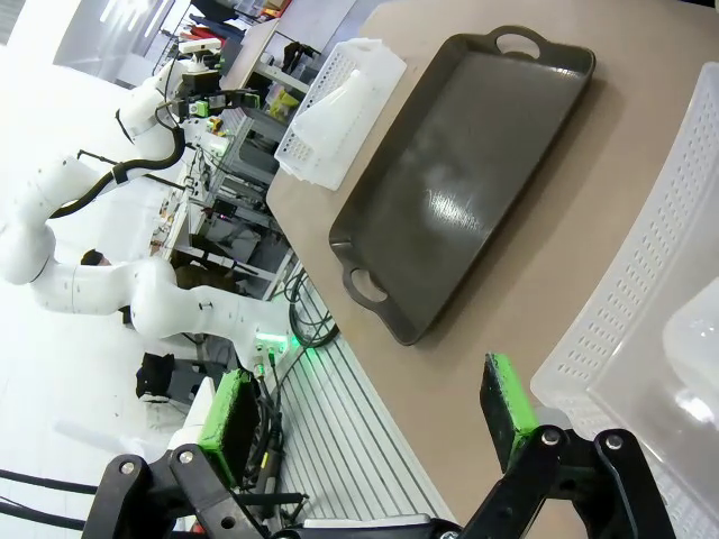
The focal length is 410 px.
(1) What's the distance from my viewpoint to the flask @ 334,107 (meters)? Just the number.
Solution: 0.710
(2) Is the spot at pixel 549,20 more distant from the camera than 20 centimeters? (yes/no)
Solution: Yes.
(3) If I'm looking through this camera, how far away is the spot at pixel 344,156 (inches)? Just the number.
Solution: 27.5
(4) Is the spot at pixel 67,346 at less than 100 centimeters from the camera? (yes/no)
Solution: No.
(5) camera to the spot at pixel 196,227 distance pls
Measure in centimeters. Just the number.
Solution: 279.1
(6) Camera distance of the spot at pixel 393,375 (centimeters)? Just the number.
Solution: 47.9
